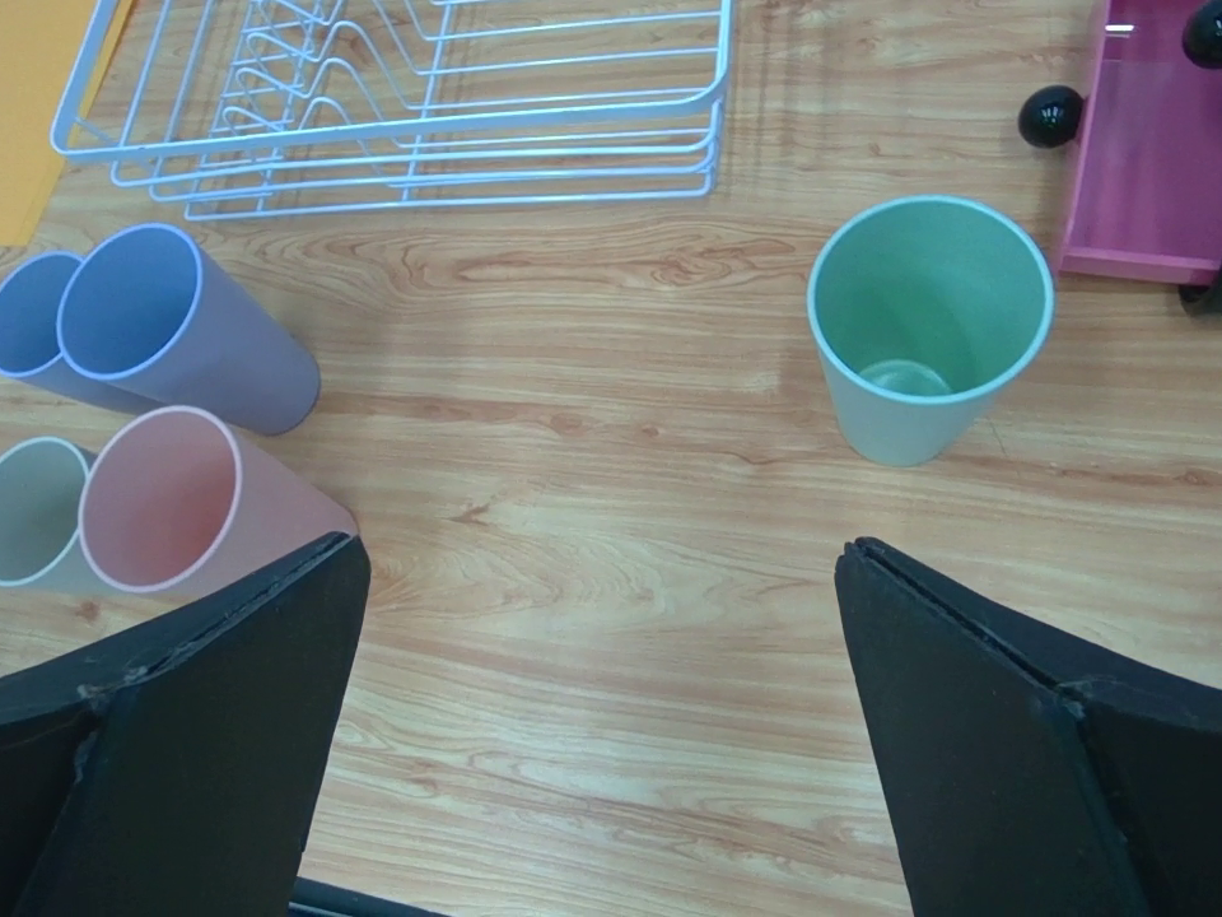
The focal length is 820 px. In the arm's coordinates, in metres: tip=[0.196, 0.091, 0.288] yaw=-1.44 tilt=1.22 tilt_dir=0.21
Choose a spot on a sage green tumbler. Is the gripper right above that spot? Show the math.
Sage green tumbler: at (928, 316)
Where the gripper would land: (730, 667)
Error right in the image ≈ 0.107 m
Error up in the image ≈ 0.155 m
Image right, in the arm's axes = (cos(yaw), sin(yaw)) = (cos(-1.44), sin(-1.44)) = (0.130, -0.991)
Image up, in the arm's axes = (-sin(yaw), cos(yaw)) = (0.991, 0.130)
Move = error right × image right + error up × image up = 0.107 × (0.130, -0.991) + 0.155 × (0.991, 0.130) = (0.168, -0.086) m
Target = tip + move = (0.196, 0.091) + (0.168, -0.086) = (0.364, 0.005) m
Length of the move = √(0.168² + (-0.086)²) = 0.189 m
Lined up (within 0.02 m)? 0.189 ≥ 0.02, so no
